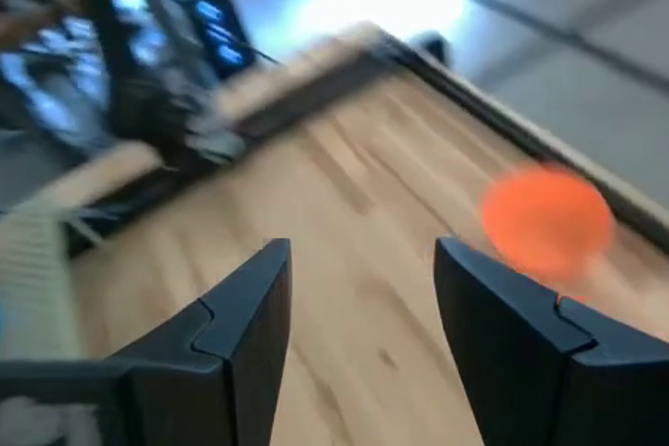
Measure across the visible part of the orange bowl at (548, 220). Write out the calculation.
True size ~ 11.3 cm
Edge pixels: (504, 179), (587, 261)
Size in pixels = sqrt((587 - 504)**2 + (261 - 179)**2) = 117 px
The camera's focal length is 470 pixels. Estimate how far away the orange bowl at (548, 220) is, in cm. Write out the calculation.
Depth = focal length * true size / size in pixels = 470 * 11.3 / 117 = 45.4 cm
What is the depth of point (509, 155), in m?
0.577
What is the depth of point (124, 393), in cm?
3.4
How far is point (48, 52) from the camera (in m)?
2.767
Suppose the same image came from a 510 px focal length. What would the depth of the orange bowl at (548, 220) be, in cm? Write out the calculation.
Depth = focal length * true size / size in pixels = 510 * 11.3 / 117 = 49.3 cm
